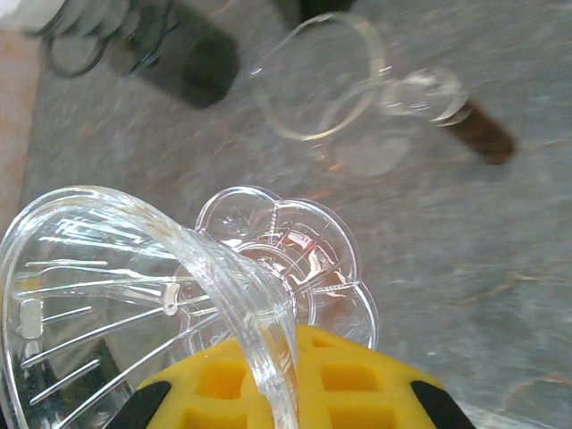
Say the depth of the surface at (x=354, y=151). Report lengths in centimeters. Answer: 30.3
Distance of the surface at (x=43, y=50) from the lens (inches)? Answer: 23.8
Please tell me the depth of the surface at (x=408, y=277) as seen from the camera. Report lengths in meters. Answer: 0.272
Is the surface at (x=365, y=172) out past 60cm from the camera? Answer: No
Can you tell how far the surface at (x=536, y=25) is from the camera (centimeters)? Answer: 24.5
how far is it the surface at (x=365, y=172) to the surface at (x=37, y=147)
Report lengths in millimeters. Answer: 567
